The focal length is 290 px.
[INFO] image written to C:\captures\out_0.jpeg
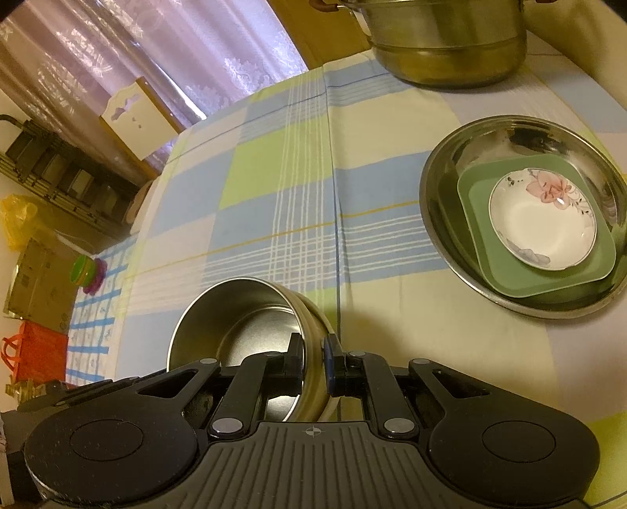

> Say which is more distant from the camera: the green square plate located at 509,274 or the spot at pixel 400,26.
spot at pixel 400,26
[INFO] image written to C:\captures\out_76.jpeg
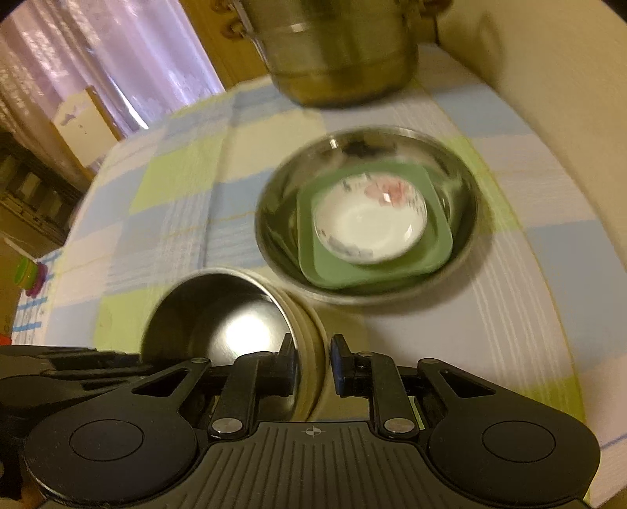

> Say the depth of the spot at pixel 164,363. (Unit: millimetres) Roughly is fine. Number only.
153
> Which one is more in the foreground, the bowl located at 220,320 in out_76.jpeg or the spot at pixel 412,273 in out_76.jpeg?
bowl located at 220,320 in out_76.jpeg
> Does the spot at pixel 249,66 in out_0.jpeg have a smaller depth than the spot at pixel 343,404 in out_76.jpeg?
No.
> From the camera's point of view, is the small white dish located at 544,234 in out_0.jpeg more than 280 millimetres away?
No.
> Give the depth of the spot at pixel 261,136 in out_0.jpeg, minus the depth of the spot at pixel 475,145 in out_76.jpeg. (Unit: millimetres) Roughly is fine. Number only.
153
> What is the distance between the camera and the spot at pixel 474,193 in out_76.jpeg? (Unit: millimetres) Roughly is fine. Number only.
225
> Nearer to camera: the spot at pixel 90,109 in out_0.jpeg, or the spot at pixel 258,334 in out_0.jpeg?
spot at pixel 258,334 in out_0.jpeg
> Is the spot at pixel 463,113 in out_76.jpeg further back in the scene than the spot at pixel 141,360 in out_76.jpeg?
Yes.
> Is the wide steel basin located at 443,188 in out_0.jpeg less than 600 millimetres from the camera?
Yes.
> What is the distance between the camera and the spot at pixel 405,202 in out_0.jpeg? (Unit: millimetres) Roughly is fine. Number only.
277
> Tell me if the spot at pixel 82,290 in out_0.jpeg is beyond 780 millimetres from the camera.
Yes.
